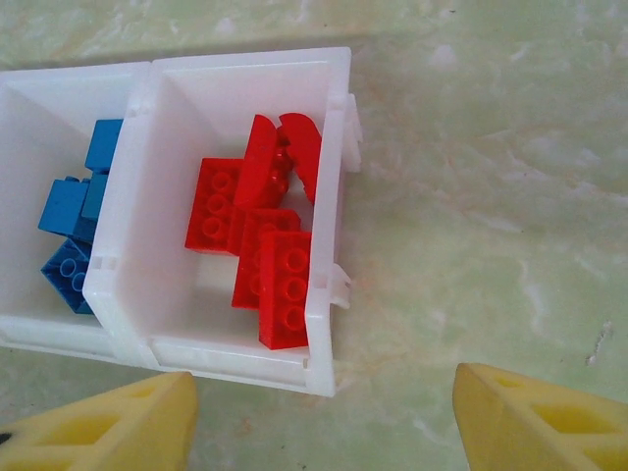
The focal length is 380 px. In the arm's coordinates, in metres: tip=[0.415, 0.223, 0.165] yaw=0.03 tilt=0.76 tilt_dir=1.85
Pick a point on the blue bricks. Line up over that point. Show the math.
Blue bricks: pixel (69, 211)
Spot straight below the gripper: (380, 366)
Error right in the image ≈ -0.207 m
Error up in the image ≈ 0.107 m
Image right, in the arm's axes = (cos(yaw), sin(yaw)) = (cos(0.03), sin(0.03)) = (1.000, 0.030)
Image up, in the arm's axes = (-sin(yaw), cos(yaw)) = (-0.030, 1.000)
Move = error right · image right + error up · image up = -0.207 · (1.000, 0.030) + 0.107 · (-0.030, 1.000) = (-0.210, 0.101) m
Goal = tip + move = (0.415, 0.223) + (-0.210, 0.101) = (0.205, 0.324) m
Length of the move = √((-0.210)² + 0.101²) = 0.233 m
Lined up already (within 0.02 m)? 0.233 ≥ 0.02, so no
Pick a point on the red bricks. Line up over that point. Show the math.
Red bricks: pixel (265, 246)
Spot straight below the gripper: (380, 366)
Error right in the image ≈ -0.055 m
Error up in the image ≈ 0.067 m
Image right, in the arm's axes = (cos(yaw), sin(yaw)) = (cos(0.03), sin(0.03)) = (1.000, 0.030)
Image up, in the arm's axes = (-sin(yaw), cos(yaw)) = (-0.030, 1.000)
Move = error right · image right + error up · image up = -0.055 · (1.000, 0.030) + 0.067 · (-0.030, 1.000) = (-0.057, 0.065) m
Goal = tip + move = (0.415, 0.223) + (-0.057, 0.065) = (0.358, 0.288) m
Length of the move = √((-0.057)² + 0.065²) = 0.086 m
Lined up already (within 0.02 m)? 0.086 ≥ 0.02, so no
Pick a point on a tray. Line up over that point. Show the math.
Tray: pixel (245, 61)
Spot straight below the gripper: (380, 366)
Error right in the image ≈ -0.054 m
Error up in the image ≈ 0.164 m
Image right, in the arm's axes = (cos(yaw), sin(yaw)) = (cos(0.03), sin(0.03)) = (1.000, 0.030)
Image up, in the arm's axes = (-sin(yaw), cos(yaw)) = (-0.030, 1.000)
Move = error right · image right + error up · image up = -0.054 · (1.000, 0.030) + 0.164 · (-0.030, 1.000) = (-0.059, 0.162) m
Goal = tip + move = (0.415, 0.223) + (-0.059, 0.162) = (0.356, 0.385) m
Length of the move = √((-0.059)² + 0.162²) = 0.172 m
Lined up already (within 0.02 m)? 0.172 ≥ 0.02, so no
